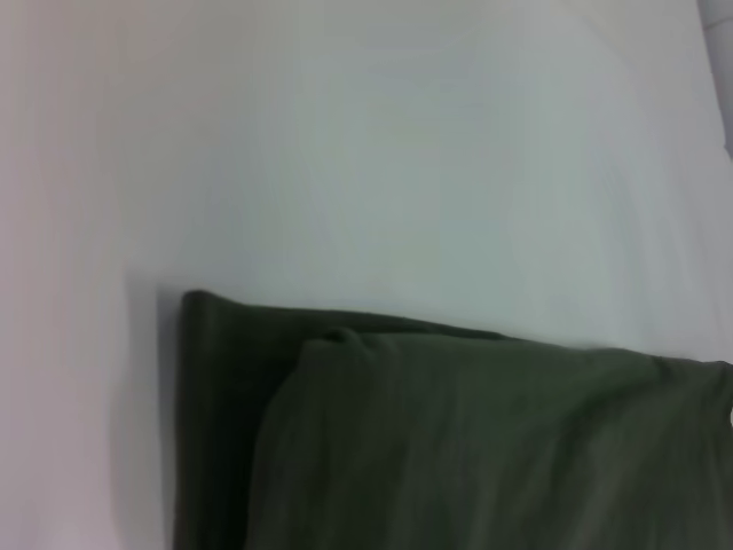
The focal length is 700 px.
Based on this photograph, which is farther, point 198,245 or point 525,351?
point 525,351

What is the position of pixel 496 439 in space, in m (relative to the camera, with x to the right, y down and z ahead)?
(0.067, 0.078, 0.342)

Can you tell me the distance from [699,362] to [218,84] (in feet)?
1.52

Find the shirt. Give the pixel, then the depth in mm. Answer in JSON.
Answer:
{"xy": [458, 447], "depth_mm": 311}

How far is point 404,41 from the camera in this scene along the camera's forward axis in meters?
0.38

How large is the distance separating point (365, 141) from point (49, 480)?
20.4 centimetres

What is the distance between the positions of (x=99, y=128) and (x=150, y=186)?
2.4cm

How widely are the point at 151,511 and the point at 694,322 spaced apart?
21.99 inches

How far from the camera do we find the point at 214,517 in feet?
0.72

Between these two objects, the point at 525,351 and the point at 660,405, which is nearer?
the point at 525,351

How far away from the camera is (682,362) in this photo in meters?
0.52

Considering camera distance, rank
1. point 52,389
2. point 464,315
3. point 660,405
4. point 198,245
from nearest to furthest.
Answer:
point 52,389 → point 198,245 → point 464,315 → point 660,405

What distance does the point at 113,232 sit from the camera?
224 mm

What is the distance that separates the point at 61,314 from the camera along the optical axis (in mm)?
205

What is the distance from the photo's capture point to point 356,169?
322 mm

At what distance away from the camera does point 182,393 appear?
0.23m

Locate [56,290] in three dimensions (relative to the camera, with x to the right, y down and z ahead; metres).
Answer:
(-0.088, 0.003, 0.206)

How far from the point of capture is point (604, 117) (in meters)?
0.58
